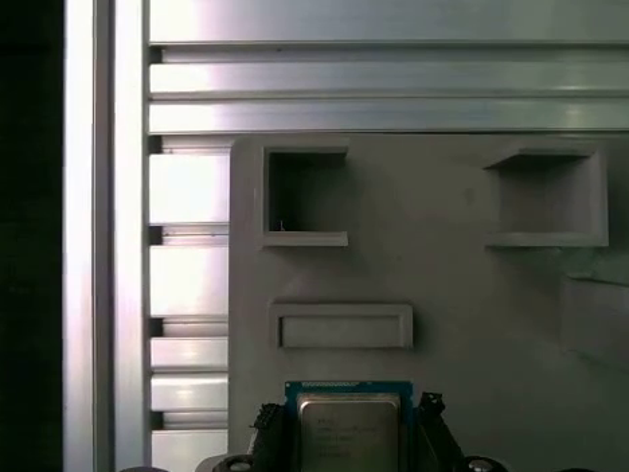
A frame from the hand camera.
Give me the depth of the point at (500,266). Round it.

23 centimetres.

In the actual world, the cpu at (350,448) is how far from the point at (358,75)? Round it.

16 centimetres.

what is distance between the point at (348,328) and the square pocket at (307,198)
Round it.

6 centimetres.

